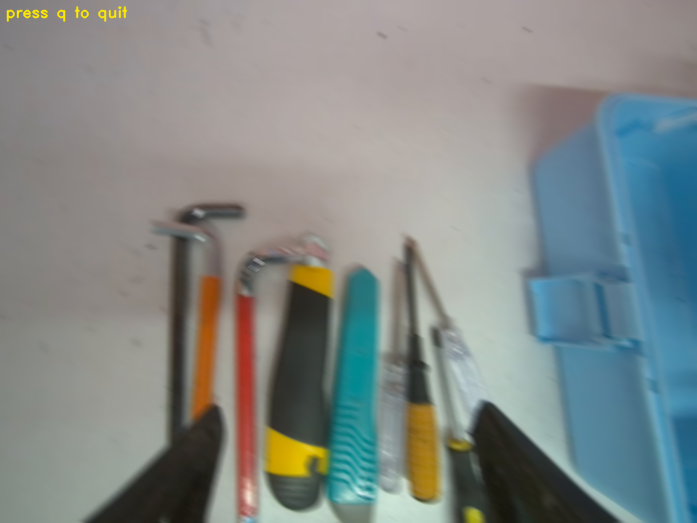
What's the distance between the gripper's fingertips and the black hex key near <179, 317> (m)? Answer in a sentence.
The gap from the gripper tips to the black hex key near <179, 317> is around 0.151m.
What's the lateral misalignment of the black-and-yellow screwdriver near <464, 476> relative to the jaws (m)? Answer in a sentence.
With respect to the gripper tips, the lateral displacement of the black-and-yellow screwdriver near <464, 476> is 0.081m to the right.
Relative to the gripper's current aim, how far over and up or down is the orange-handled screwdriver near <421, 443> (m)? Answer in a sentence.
Before approaching the orange-handled screwdriver near <421, 443>, the arm must first move 0.050m to the right and 0.101m down.
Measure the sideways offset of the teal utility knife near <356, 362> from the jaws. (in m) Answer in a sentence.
The lateral shift required before the jaws line up with the teal utility knife near <356, 362> is 0.008m to the right.
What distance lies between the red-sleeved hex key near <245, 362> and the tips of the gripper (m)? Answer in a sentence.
Distance from the claw tips to the red-sleeved hex key near <245, 362> is estimated at 0.121m.
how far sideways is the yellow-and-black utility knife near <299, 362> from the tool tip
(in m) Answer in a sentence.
The lateral shift required before the jaws line up with the yellow-and-black utility knife near <299, 362> is 0.030m to the left.
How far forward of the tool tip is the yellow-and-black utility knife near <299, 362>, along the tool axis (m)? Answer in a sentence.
The axial distance from the jaws to the yellow-and-black utility knife near <299, 362> is 0.082m.
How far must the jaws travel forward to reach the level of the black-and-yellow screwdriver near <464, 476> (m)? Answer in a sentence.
To be level with the black-and-yellow screwdriver near <464, 476>, the gripper must still advance 0.052m.
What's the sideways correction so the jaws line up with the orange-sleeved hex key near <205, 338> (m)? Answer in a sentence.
Laterally, the orange-sleeved hex key near <205, 338> lies away from the gripper tips by 0.091m to the left.
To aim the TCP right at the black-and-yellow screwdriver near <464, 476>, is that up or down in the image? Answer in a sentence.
In the wrist camera image, pointing straight at the black-and-yellow screwdriver near <464, 476> requires the gripper to move down.
